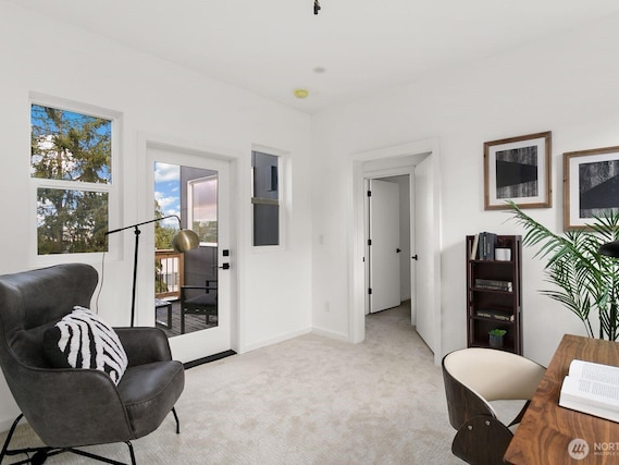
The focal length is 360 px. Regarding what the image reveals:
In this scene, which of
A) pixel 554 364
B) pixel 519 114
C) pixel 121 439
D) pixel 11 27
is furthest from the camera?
pixel 519 114

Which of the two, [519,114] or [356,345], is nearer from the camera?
[519,114]

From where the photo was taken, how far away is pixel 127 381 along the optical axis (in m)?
1.92

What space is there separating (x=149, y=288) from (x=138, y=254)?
32 centimetres

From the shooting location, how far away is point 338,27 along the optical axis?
103 inches

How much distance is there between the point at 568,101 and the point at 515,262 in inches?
49.4

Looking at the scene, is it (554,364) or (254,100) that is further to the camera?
(254,100)

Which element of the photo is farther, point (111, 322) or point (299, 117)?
point (299, 117)

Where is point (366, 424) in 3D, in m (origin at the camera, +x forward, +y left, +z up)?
(2.27, -0.36, -1.22)

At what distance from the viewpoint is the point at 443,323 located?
3.30 metres

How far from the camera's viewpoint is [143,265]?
3.02m

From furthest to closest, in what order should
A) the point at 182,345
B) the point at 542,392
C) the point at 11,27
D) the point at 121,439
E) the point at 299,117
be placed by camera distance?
the point at 299,117, the point at 182,345, the point at 11,27, the point at 121,439, the point at 542,392

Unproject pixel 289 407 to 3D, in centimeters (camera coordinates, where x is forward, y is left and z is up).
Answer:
(249, 13, -121)

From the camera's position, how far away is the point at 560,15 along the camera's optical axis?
2.43 m

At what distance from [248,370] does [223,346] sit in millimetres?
594

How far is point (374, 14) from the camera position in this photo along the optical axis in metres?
2.45

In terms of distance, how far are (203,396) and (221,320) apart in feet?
3.38

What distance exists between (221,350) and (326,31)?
9.93ft

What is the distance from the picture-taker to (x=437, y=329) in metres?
3.25

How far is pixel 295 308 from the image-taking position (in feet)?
13.8

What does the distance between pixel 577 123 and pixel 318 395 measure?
9.06 feet

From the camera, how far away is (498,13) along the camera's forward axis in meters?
2.42

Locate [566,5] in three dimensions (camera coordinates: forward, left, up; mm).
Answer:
(2321, -1700, 1496)
